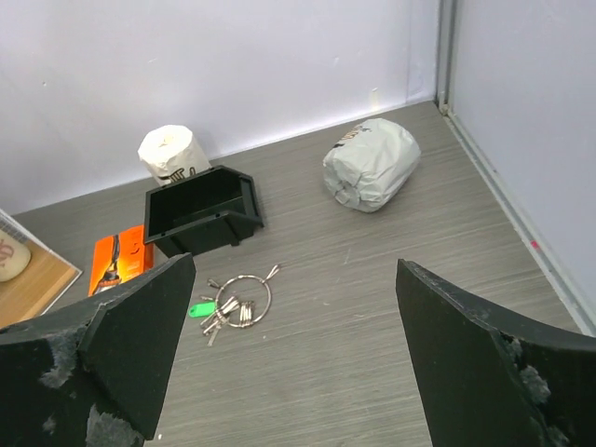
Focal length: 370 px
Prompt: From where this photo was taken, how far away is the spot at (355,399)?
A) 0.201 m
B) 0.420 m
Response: B)

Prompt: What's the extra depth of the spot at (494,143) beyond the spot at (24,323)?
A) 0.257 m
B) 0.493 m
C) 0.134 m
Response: B)

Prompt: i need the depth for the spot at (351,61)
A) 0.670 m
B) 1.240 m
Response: A)

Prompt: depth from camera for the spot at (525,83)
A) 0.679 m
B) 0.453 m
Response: B)

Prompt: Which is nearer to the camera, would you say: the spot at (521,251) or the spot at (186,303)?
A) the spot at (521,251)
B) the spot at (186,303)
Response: B)

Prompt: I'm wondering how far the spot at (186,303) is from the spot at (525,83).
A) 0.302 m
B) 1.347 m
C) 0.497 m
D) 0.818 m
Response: C)

